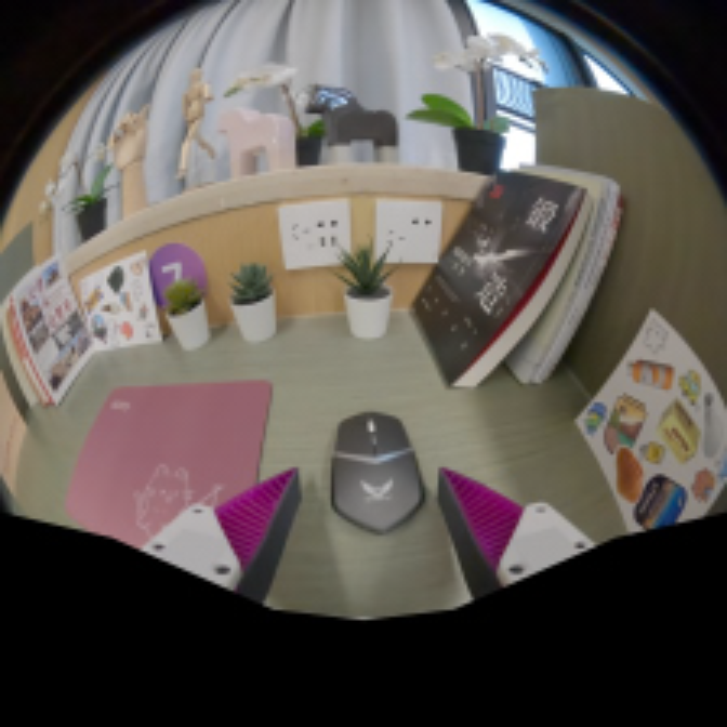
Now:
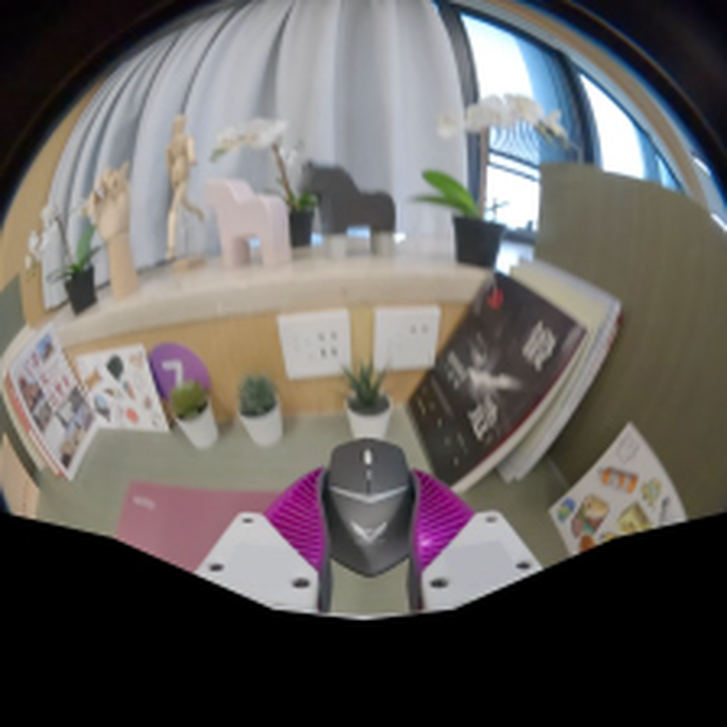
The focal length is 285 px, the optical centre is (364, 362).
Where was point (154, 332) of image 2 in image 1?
[157, 235]
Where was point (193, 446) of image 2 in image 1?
[183, 349]
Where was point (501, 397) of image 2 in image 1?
[508, 268]
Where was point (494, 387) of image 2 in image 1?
[501, 261]
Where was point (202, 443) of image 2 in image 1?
[193, 345]
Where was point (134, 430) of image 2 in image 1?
[128, 346]
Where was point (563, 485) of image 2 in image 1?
[587, 396]
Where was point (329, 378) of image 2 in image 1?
[328, 267]
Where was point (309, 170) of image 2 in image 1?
[316, 92]
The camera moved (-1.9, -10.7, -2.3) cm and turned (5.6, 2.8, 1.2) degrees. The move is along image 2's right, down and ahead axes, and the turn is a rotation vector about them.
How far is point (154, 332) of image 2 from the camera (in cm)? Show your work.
Match in image 1: (157, 235)
Lens distortion: too large to triangulate
Estimated depth ≈ 32.3 cm
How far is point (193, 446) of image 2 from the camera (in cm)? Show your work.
Match in image 1: (183, 349)
Lens distortion: too large to triangulate
Estimated depth ≈ 36.5 cm
